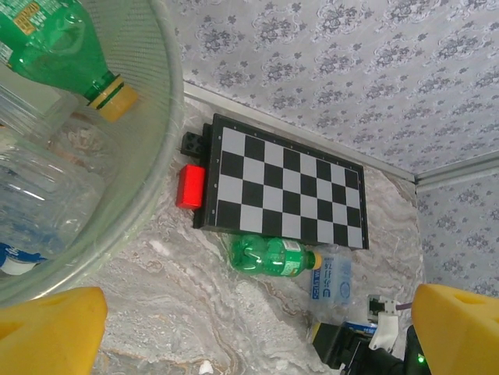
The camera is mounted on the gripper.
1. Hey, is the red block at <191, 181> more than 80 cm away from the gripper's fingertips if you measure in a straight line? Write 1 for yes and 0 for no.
0
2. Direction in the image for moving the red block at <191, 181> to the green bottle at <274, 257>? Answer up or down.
Down
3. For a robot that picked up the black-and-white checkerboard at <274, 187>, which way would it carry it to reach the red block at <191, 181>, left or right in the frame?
Left
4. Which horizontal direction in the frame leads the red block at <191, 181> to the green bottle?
Right
